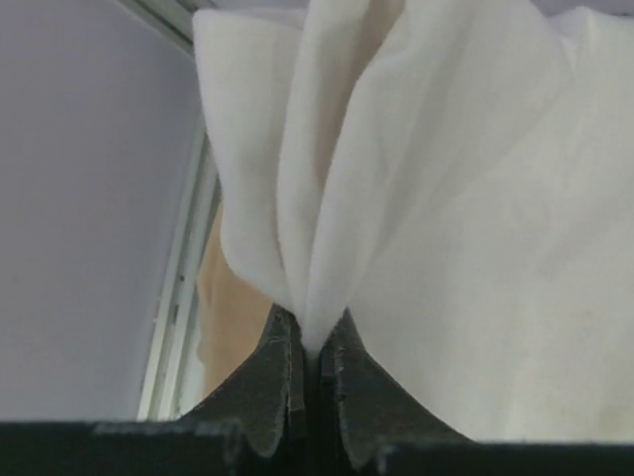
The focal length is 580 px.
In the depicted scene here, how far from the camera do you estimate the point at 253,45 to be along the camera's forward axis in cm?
13.4

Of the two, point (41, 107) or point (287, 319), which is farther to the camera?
point (41, 107)

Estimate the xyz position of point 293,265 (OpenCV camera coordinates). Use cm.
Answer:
(-0.5, 0.6, 13.2)

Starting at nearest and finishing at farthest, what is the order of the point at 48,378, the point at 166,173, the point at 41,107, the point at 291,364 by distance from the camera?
1. the point at 291,364
2. the point at 41,107
3. the point at 48,378
4. the point at 166,173

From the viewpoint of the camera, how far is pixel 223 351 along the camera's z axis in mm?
347

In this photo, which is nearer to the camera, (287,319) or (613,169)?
(287,319)

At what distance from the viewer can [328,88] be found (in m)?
0.131

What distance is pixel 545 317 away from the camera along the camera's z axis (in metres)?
0.248

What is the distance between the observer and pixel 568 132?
0.796 ft

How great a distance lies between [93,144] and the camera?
376mm

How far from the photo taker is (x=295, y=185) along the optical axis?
132mm

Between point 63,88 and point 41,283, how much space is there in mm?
120

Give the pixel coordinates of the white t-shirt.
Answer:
(517, 216)

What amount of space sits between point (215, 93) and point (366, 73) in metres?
0.035

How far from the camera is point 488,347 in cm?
23.2

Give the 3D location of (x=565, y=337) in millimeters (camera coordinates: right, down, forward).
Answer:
(110, 44, 252)

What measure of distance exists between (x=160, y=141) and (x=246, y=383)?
37.2 cm

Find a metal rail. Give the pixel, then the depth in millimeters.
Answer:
(177, 267), 448 millimeters

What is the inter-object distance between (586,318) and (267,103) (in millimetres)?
190
